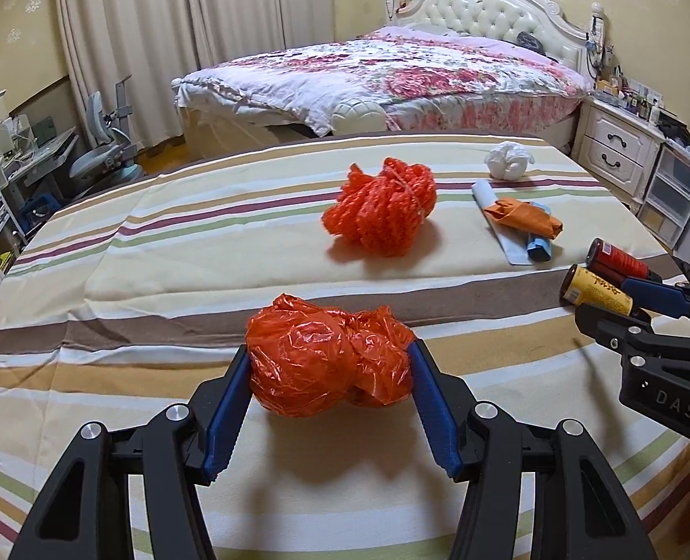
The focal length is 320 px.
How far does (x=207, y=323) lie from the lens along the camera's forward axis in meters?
0.175

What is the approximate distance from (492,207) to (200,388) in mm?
218

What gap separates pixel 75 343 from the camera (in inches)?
6.37

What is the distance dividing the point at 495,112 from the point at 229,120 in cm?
80.6

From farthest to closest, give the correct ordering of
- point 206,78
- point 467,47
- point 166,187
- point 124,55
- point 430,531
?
point 124,55, point 467,47, point 206,78, point 166,187, point 430,531

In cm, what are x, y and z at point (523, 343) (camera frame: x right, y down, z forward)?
(9.8, 3.5, 15.1)

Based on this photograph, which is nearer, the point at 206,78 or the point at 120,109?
the point at 206,78

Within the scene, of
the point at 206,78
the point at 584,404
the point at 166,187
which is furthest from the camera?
the point at 206,78

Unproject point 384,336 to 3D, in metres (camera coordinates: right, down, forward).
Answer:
(0.015, 0.021, 0.115)

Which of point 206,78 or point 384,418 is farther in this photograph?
point 206,78

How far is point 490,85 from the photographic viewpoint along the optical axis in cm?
69.7

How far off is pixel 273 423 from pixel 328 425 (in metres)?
0.026

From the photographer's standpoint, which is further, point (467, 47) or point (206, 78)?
point (467, 47)

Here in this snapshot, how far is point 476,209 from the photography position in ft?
0.785

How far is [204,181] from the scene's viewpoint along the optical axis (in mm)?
309

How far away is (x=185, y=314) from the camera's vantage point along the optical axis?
0.589ft

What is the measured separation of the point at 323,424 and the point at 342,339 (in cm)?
5.3

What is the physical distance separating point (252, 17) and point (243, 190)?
2769 millimetres

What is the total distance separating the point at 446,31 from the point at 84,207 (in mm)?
2442

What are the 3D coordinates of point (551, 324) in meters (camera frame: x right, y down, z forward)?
(0.123, 0.027, 0.157)

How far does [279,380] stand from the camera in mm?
97

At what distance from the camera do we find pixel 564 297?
0.540ft

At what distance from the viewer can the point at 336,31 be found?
245.1 centimetres
